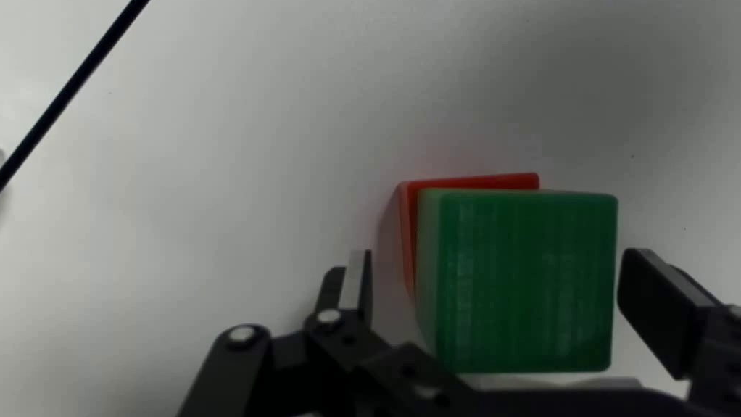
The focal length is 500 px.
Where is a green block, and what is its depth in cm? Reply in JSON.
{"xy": [514, 246], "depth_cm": 13.9}
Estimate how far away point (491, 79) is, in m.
0.23
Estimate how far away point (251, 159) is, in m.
0.22
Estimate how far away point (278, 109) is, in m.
0.22
